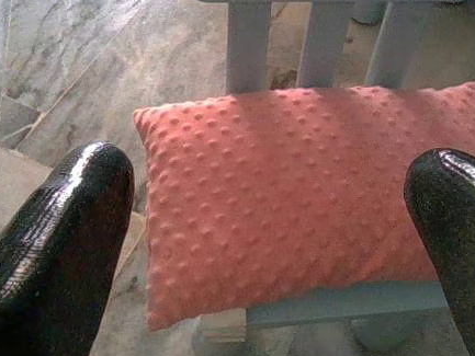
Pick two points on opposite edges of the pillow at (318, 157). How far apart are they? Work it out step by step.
Physical size ≈ 21.9 cm
Edge pixels: (309, 89), (337, 285)
Apparent size = √((337 − 309)² + (285 − 89)²) = 198 px
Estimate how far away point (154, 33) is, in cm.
102.3
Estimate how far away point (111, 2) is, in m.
1.059
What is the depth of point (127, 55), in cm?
98.9
